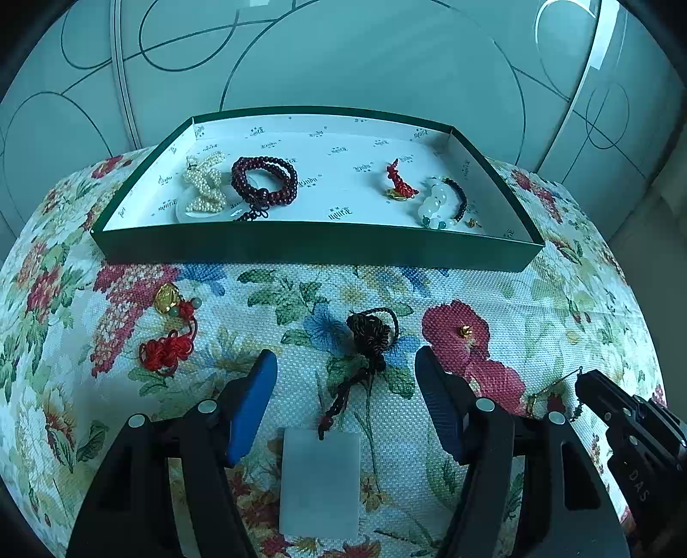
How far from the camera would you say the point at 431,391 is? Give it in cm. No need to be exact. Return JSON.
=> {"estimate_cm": 10}
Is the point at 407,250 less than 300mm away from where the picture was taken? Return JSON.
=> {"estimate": true}
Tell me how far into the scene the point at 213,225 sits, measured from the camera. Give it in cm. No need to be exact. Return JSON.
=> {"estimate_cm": 13}
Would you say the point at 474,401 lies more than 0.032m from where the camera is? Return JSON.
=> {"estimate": true}
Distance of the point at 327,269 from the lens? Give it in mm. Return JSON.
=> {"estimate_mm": 162}
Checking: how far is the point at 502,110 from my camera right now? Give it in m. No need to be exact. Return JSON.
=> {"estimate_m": 0.29}
